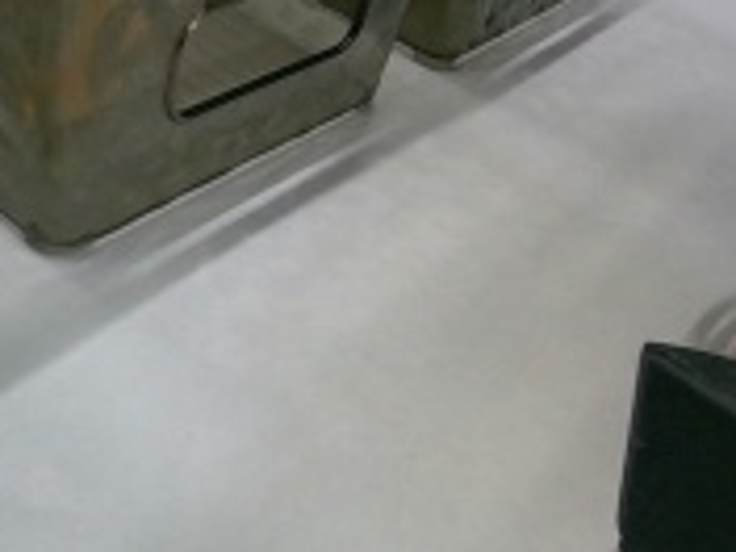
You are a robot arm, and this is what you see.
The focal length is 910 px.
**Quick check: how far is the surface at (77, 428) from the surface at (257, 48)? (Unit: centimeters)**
18.7 cm.

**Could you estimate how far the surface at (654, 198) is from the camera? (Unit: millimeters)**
338 mm.

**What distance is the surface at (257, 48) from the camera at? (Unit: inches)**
13.2 in.

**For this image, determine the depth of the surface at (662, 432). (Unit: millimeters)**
82 mm.

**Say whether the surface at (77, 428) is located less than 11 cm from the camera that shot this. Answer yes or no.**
No.

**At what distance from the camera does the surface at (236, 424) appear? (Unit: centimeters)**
20.8 cm.

